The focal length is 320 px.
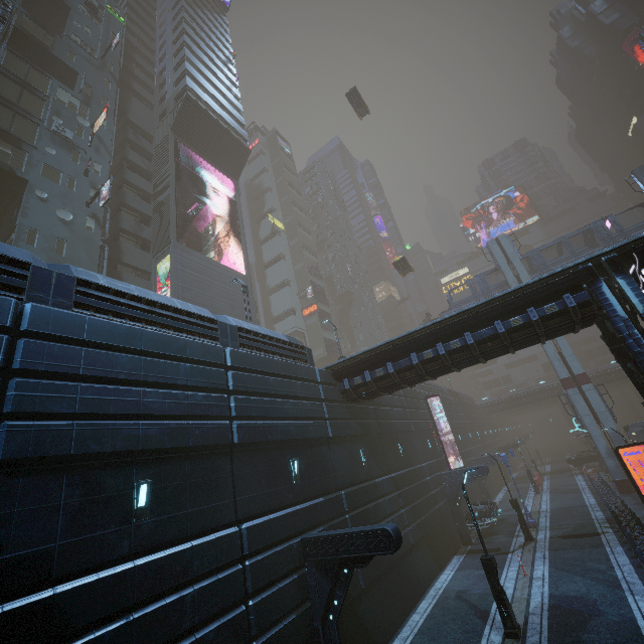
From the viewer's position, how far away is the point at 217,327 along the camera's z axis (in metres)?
13.1

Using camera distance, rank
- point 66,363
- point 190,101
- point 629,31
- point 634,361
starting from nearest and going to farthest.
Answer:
point 66,363 < point 634,361 < point 190,101 < point 629,31

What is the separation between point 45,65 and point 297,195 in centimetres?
4962

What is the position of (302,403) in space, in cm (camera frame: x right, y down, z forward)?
(-91, 374, 1488)

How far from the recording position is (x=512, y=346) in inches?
578

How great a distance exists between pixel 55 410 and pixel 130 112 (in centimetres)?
3954

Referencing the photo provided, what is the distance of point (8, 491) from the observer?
632cm

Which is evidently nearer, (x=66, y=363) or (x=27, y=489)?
(x=27, y=489)

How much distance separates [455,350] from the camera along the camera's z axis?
49.9 feet

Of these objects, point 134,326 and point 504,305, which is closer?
point 134,326

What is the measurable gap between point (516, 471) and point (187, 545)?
213 feet

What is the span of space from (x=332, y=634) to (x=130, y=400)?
9733mm

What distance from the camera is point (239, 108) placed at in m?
44.0

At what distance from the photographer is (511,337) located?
14078 mm

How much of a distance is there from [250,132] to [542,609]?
3587 inches

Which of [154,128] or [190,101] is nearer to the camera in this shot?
[190,101]

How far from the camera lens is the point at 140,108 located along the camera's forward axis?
36.2 m

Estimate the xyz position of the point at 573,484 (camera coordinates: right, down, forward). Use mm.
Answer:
(28142, 18216, 36094)

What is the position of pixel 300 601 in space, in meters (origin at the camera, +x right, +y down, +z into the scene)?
(-0.70, 9.09, 10.48)

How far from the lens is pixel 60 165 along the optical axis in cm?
2381

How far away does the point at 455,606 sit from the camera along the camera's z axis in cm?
1520

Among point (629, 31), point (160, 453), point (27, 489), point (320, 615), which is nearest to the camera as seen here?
point (27, 489)

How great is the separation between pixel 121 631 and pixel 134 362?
5940 mm
